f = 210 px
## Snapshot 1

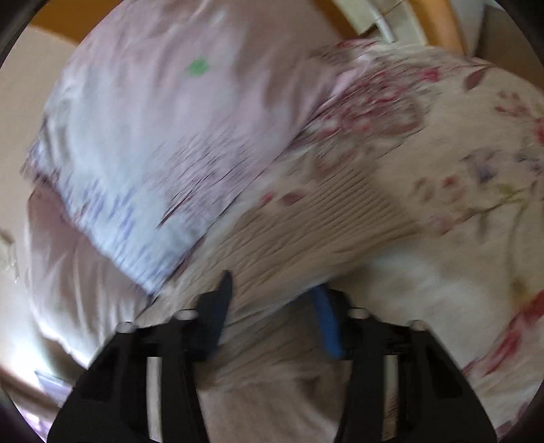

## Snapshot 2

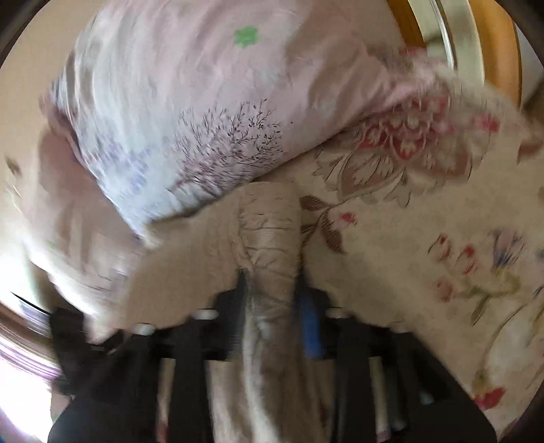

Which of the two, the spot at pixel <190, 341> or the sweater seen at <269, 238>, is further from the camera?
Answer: The sweater seen at <269, 238>
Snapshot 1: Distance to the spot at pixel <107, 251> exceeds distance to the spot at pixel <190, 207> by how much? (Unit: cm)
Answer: 4.5 centimetres
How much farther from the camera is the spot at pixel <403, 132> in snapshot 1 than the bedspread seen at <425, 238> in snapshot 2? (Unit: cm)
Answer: 3.1 centimetres
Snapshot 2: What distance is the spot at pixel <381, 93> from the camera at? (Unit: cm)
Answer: 16.8 centimetres
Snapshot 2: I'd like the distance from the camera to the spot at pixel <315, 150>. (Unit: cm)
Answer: 21.1 centimetres
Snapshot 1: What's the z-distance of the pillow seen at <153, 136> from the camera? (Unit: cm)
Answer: 19.7 centimetres
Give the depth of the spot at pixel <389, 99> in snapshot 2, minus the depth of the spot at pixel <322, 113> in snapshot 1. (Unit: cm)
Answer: -4.7 centimetres
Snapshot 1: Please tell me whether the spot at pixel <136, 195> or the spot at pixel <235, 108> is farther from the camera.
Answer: The spot at pixel <136, 195>
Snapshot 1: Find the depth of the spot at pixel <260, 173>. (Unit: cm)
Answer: 25.2 centimetres
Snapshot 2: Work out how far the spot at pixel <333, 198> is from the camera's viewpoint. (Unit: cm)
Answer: 17.2 centimetres
